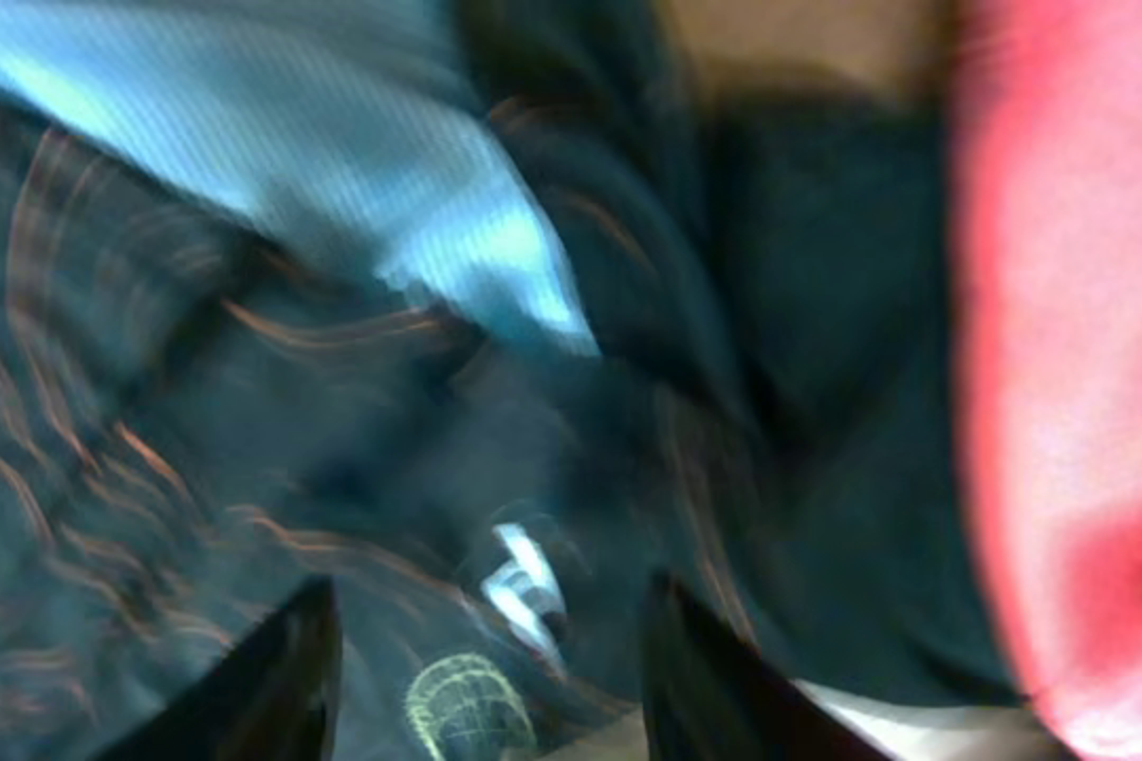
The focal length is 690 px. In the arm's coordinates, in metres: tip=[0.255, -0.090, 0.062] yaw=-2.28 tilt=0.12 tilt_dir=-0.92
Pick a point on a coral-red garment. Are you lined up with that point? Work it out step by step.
Coral-red garment: pixel (1066, 77)
Spot straight below the gripper: (477, 423)
Gap right in the image ≈ 0.107 m
Gap up in the image ≈ 0.077 m
Image right, in the arm's axes = (cos(yaw), sin(yaw)) = (cos(-2.28), sin(-2.28)) = (-0.651, -0.759)
Image up, in the arm's axes = (-sin(yaw), cos(yaw)) = (0.759, -0.651)
Move = gap right * image right + gap up * image up = 0.107 * (-0.651, -0.759) + 0.077 * (0.759, -0.651) = (-0.011, -0.131) m
New position = tip + move = (0.255, -0.090) + (-0.011, -0.131) = (0.244, -0.221) m
Length of the move = sqrt((-0.011)^2 + (-0.131)^2) = 0.131 m
Lined up (within 0.02 m)? 0.131 >= 0.02, so no
